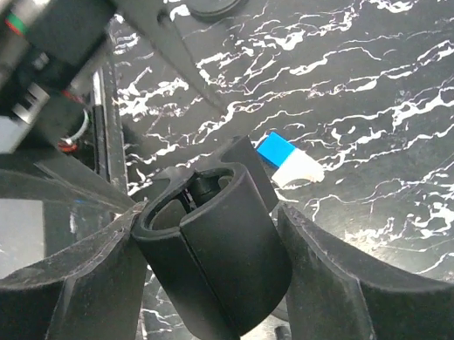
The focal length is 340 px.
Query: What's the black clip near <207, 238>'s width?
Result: It measures about 44 millimeters.
